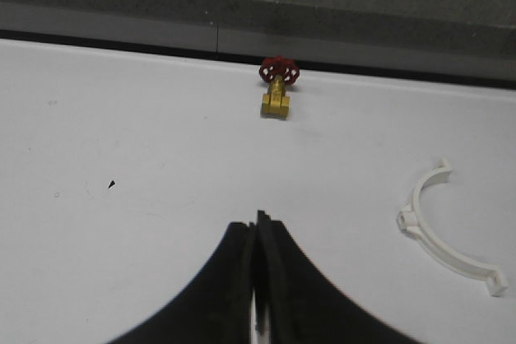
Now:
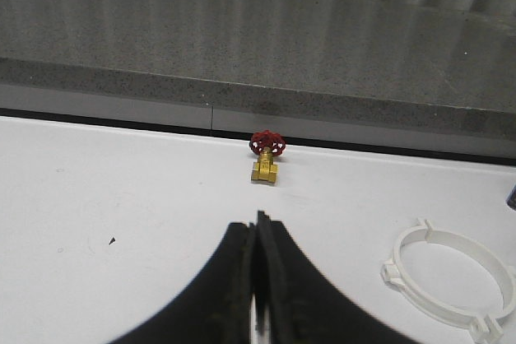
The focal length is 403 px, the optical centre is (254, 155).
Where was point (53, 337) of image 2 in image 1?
[55, 289]
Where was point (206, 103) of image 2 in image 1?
[211, 22]
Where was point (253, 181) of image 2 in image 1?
[262, 115]
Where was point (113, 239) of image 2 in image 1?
[112, 182]
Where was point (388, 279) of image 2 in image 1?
[405, 227]
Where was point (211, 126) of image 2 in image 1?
[216, 48]
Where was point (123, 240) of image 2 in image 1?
[123, 183]
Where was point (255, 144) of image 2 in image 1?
[265, 71]
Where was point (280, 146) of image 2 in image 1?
[293, 73]
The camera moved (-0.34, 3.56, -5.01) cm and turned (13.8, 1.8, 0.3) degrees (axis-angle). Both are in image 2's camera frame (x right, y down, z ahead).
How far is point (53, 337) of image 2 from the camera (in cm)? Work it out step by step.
In image 1: (55, 289)
Lens distortion: small
With the camera's turn undone = (55, 289) rotated by (-13.8, -1.8, -0.3) degrees = (14, 414)
Parallax in y = 414 − 337 = 77 px
Pixels from centre = 414 − 155 = 259 px
Depth = (focal length × move down − pixels from centre × move ahead) ÷ parallax = (403 × 3.56 − 259 × (-5.01)) ÷ 77 = (1434.68 − (-1297.59)) ÷ 77 = 2732.27 ÷ 77 = 35.5 cm
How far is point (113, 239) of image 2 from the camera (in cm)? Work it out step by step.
In image 1: (112, 182)
Lens distortion: small
With the camera's turn undone = (112, 182) rotated by (-13.8, -1.8, -0.3) degrees = (91, 285)
Parallax in y = 285 − 239 = 46 px
Pixels from centre = 285 − 155 = 130 px
Depth = (focal length × move down − pixels from centre × move ahead) ÷ parallax = (403 × 3.56 − 130 × (-5.01)) ÷ 46 = (1434.68 − (-651.3)) ÷ 46 = 2085.98 ÷ 46 = 45.3 cm
